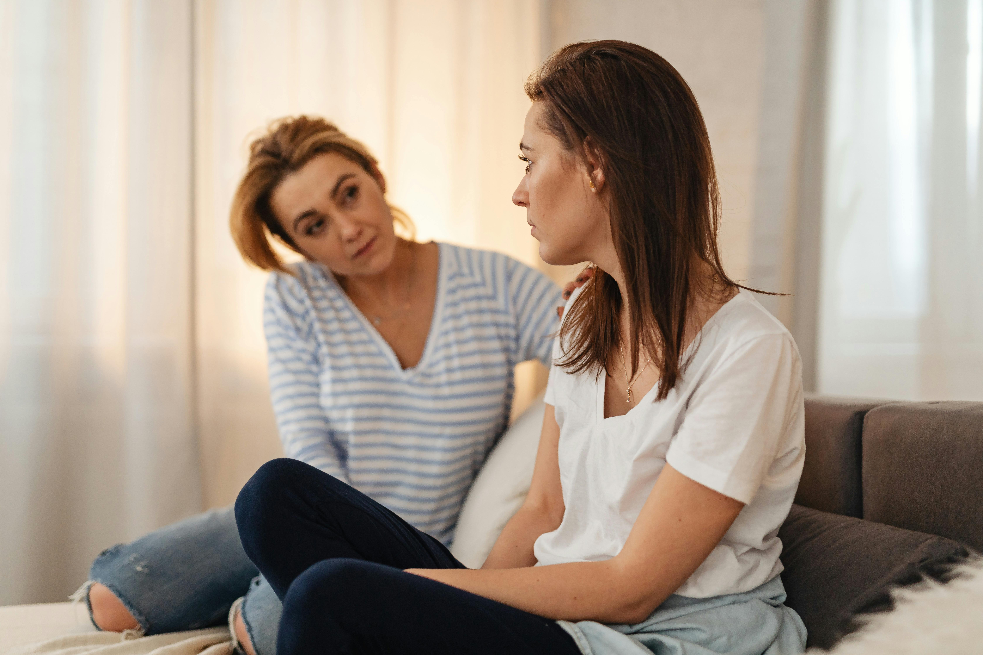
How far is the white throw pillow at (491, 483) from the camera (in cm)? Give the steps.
Edges: (544, 404), (456, 558)
Physical size ≈ 33.4 cm
Apparent size = √((544 − 456)² + (558 − 404)²) = 177 px
Focal length ≈ 690 px
Depth = focal length × physical size ÷ apparent size = 690 × 33.4 ÷ 177 = 130.2 cm
